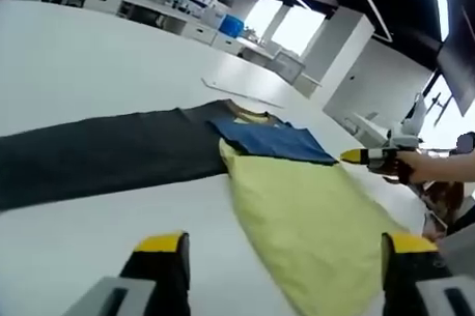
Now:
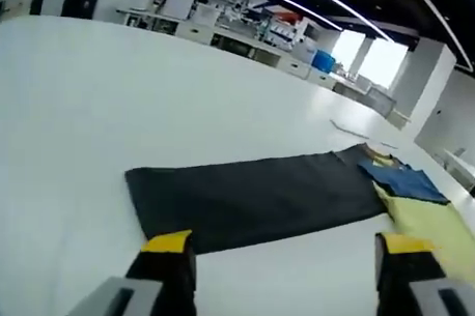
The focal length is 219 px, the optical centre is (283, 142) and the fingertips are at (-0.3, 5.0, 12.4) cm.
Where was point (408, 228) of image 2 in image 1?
[244, 188]
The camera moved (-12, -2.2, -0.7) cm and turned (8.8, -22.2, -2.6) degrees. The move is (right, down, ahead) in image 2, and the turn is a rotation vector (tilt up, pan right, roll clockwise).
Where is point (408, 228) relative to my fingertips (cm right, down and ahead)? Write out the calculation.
Same point in image 1: (244, 188)
Lens distortion: too large to triangulate
Estimated depth ≈ 25.5 cm
Right of the camera ≈ 17.6 cm
Down from the camera ≈ 12.1 cm
From the fingertips = (right, down, depth) - fingertips = (17.6, 12.1, 25.5) - (-0.3, 5.0, 12.4) = (17.9, 7.1, 13.1) cm
Between the fingers? no
